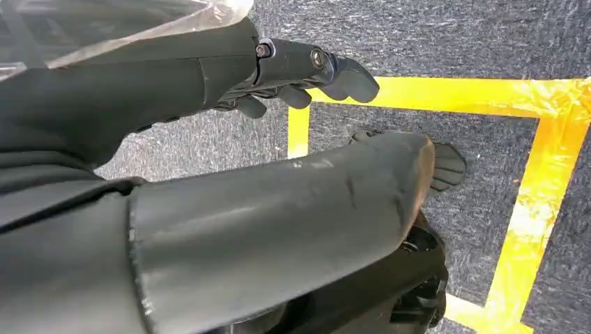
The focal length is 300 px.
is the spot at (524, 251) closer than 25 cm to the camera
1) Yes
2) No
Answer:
2
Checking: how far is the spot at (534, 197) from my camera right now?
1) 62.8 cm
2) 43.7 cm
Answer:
2
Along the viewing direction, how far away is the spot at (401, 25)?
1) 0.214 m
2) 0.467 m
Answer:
2
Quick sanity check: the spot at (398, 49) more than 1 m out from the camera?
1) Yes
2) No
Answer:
2
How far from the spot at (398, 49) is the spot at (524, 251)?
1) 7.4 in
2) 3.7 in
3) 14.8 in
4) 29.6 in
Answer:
3
